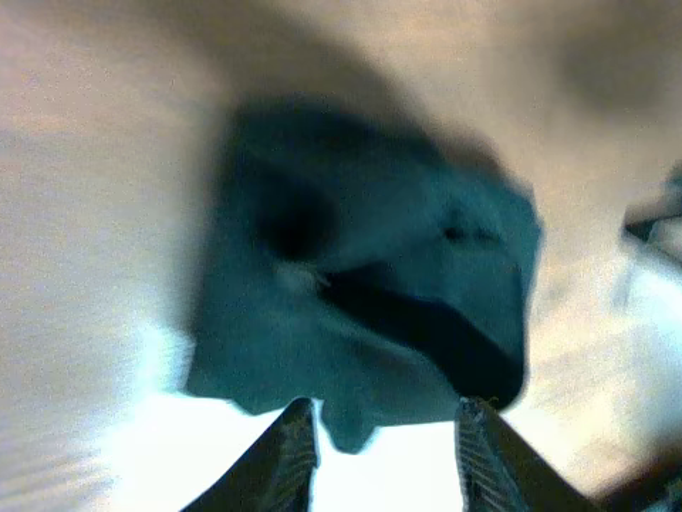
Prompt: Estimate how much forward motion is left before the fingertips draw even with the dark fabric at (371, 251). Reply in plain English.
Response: The dark fabric at (371, 251) lies ahead of the gripper tips, along the gripper axis, by 18 cm.

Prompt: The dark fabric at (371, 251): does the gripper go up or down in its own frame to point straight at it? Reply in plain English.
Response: In gripper coordinates, the vertical direction toward the dark fabric at (371, 251) is down.

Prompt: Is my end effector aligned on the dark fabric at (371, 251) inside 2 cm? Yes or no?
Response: No.

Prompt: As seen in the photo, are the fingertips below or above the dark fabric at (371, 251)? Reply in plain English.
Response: The fingertips appear below the dark fabric at (371, 251) in the photo.

